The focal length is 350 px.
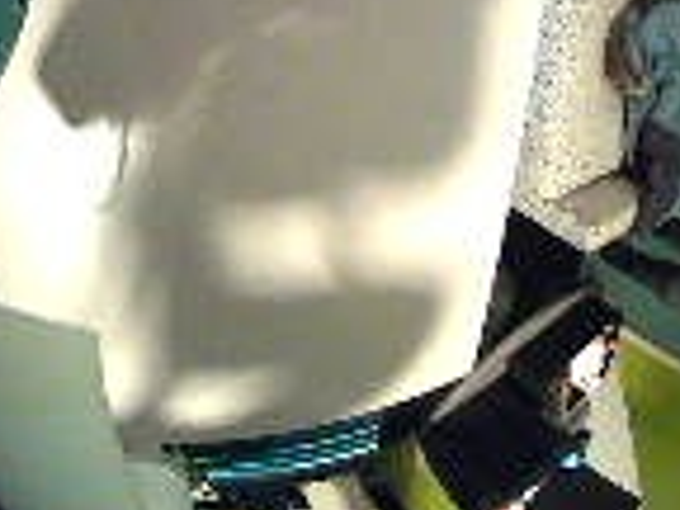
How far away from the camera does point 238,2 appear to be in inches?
5.99

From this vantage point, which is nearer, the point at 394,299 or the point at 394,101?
the point at 394,101

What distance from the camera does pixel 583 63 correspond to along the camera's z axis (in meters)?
0.595

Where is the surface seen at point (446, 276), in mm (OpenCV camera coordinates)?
(86, 21, 306)

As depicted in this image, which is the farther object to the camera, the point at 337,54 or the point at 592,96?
the point at 592,96

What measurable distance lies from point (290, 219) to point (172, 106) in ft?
0.309

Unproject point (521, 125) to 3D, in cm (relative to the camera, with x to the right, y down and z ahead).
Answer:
(14.1, -9.4, 24.4)

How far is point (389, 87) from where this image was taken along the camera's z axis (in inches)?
7.80

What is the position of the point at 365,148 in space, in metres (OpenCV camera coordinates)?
(0.015, -0.064, 0.218)

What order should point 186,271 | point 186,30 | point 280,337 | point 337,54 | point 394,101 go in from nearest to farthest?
point 186,30 < point 337,54 < point 394,101 < point 186,271 < point 280,337

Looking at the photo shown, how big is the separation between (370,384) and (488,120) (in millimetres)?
261

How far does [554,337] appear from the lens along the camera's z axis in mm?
993

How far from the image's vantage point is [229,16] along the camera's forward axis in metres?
0.156

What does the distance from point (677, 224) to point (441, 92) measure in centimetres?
172.4

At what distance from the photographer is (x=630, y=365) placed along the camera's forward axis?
1.662 meters

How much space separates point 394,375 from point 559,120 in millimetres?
660

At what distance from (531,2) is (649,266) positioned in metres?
1.604

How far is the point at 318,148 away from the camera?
8.28 inches

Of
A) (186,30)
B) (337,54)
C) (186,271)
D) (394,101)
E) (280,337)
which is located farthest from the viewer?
(280,337)

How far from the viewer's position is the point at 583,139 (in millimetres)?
725

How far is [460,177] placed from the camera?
25.3cm

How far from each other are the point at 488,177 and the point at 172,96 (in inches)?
8.82

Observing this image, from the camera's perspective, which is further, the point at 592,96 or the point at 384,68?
the point at 592,96
